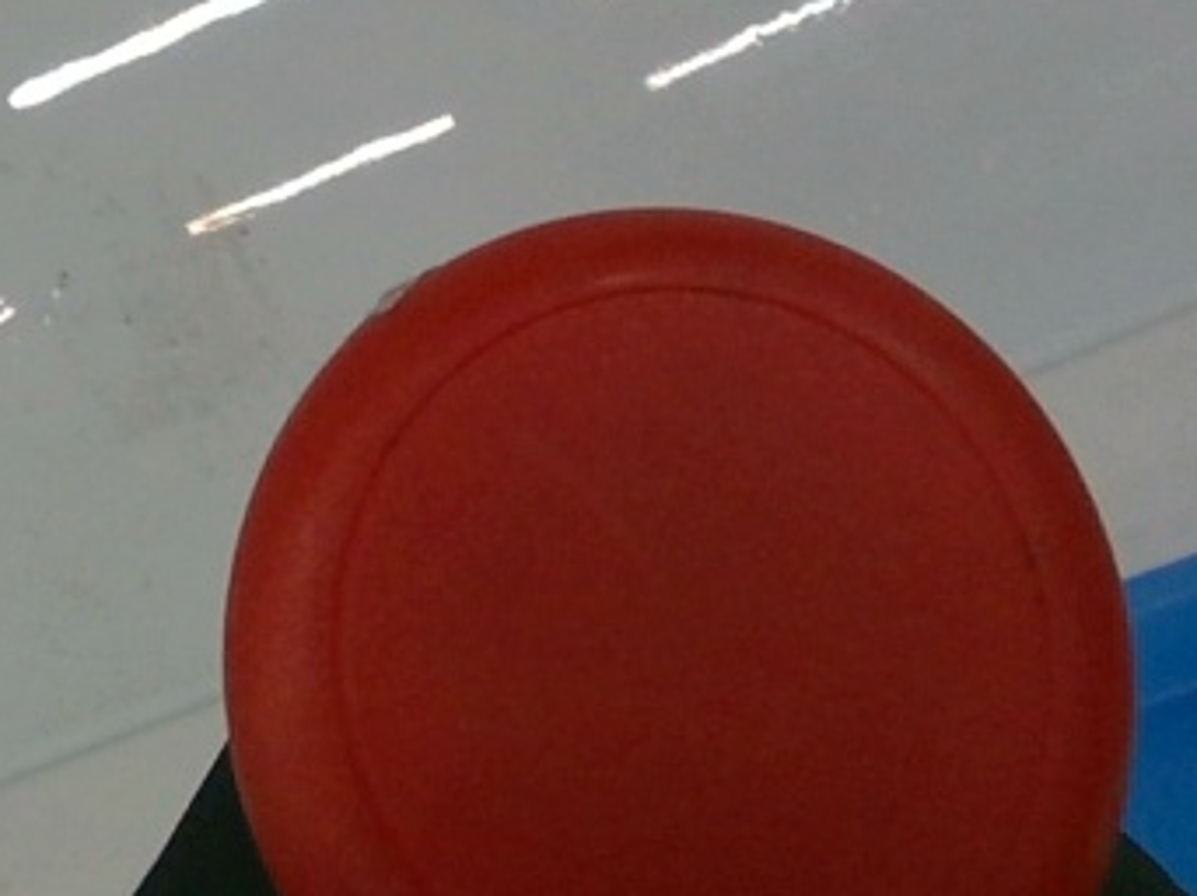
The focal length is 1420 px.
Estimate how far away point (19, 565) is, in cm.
60.5
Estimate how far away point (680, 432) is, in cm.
6.0
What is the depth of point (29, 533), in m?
0.602
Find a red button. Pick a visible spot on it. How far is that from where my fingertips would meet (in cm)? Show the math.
Where the fingertips would meet: at (569, 585), depth ≈ 10.0 cm
Red button: at (684, 652), depth ≈ 5.8 cm
Forward = object depth − fingertip depth = 5.8 − 10.0 = -4.2 cm
Right of the fingertips ≈ 0.1 cm
Down from the fingertips ≈ -0.7 cm
Straight-line distance = √(forward² + right² + down²) = √((-4.2)² + 0.1² + (-0.7)²) = 4.3 cm
